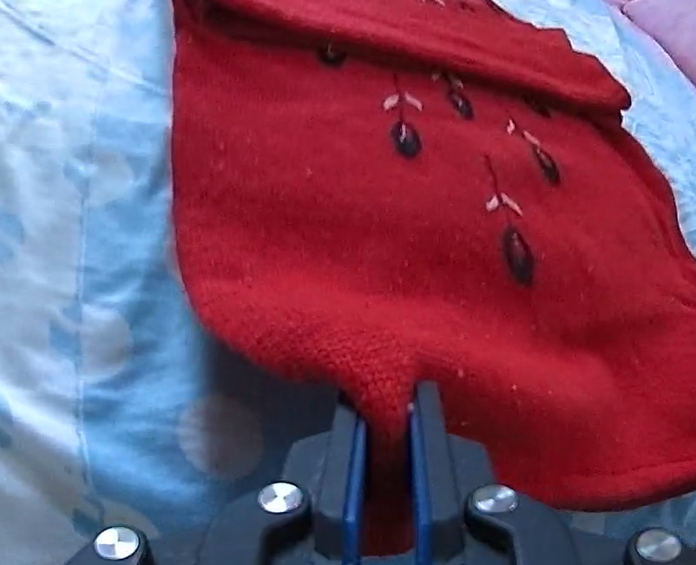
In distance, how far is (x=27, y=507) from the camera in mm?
129

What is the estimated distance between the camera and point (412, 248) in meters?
0.23

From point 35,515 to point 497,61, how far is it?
1.248 feet

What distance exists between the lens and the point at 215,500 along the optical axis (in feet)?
0.51

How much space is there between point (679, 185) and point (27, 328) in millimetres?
488

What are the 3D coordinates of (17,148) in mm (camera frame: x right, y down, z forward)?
(-141, -54, 189)

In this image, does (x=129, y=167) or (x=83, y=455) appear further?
(x=129, y=167)

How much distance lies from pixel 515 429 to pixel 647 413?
107mm

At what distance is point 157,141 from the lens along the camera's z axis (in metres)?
0.22

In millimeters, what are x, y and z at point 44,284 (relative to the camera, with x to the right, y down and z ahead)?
(-108, 2, 168)

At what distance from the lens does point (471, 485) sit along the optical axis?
0.287 ft

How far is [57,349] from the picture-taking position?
0.519 feet

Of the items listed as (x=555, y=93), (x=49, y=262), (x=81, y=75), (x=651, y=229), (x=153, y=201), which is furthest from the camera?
(x=555, y=93)

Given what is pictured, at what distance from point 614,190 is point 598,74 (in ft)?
0.46

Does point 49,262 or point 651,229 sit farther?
point 651,229

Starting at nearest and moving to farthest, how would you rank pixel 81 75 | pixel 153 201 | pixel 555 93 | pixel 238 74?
pixel 153 201
pixel 81 75
pixel 238 74
pixel 555 93

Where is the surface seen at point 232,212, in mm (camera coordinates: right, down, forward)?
(-46, -27, 205)

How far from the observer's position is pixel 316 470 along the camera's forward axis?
94mm

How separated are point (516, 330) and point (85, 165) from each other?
20.2 cm

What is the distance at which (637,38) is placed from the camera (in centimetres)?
73.3

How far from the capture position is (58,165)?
0.19m

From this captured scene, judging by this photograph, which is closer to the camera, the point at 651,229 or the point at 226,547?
the point at 226,547

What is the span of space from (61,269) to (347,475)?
0.453 feet
